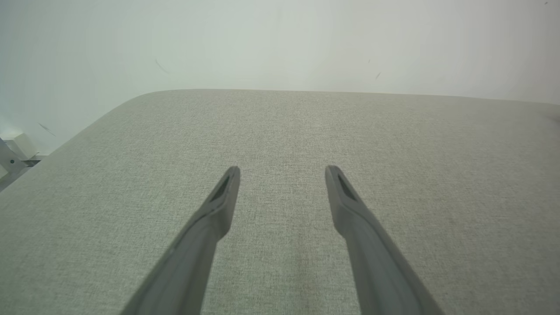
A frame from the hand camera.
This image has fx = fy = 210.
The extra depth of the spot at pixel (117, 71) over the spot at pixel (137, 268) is forty centimetres.
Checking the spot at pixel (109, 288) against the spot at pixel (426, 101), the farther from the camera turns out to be the spot at pixel (426, 101).
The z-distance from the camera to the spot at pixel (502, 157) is twenty-five centimetres.
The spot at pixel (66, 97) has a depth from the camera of fifty-nine centimetres.
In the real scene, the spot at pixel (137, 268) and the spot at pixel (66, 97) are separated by seventy-three centimetres, point to point.
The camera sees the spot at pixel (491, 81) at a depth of fifty-seven centimetres.
